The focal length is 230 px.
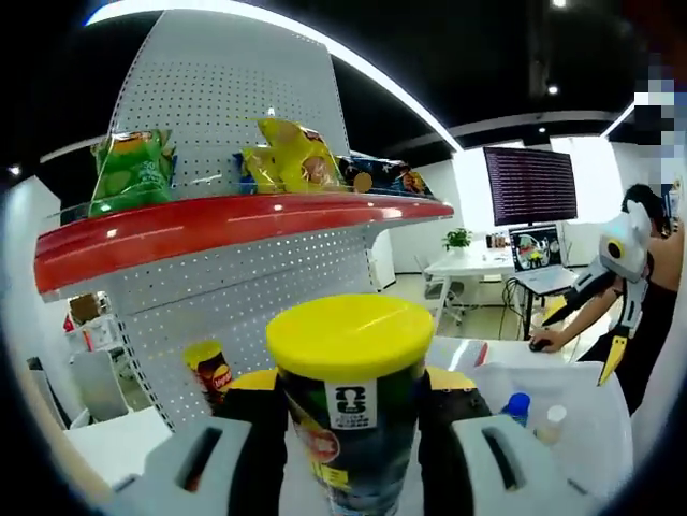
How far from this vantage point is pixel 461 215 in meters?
4.247

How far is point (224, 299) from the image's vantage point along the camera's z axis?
39.3cm

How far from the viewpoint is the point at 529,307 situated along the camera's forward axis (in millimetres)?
986

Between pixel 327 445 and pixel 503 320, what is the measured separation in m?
2.862

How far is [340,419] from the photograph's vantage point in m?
0.063

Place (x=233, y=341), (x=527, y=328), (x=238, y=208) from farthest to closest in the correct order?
(x=527, y=328) > (x=233, y=341) > (x=238, y=208)

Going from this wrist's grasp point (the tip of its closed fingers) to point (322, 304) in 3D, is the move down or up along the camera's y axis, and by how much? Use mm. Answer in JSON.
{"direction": "up", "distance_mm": 30}

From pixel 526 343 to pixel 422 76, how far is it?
9.698 feet

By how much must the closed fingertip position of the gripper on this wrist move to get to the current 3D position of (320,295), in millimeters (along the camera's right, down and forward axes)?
(-78, 37, 457)

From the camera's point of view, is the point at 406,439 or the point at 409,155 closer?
the point at 406,439

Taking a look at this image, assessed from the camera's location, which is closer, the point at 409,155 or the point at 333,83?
the point at 333,83

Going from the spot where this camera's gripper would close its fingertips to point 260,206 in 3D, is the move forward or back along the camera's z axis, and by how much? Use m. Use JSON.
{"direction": "forward", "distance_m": 0.032}

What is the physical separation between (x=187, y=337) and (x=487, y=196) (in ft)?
15.910

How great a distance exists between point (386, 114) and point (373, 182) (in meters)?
3.237

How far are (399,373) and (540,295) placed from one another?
992mm

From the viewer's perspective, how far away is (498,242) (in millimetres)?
2767

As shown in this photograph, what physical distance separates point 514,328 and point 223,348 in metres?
2.630

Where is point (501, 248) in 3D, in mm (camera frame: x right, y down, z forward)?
(2054, -173, 2597)

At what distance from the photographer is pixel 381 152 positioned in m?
4.156

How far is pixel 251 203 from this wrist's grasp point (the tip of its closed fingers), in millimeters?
120

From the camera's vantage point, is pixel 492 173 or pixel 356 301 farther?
pixel 492 173

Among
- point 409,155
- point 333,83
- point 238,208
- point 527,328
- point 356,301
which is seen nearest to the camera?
point 356,301

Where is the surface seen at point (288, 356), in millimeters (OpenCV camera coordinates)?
(-21, 32, 69)

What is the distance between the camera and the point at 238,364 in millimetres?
395

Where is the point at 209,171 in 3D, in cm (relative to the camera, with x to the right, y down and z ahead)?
(-28.8, -18.3, 36.9)

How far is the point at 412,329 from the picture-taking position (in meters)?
0.079

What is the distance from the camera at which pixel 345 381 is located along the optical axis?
0.203 feet
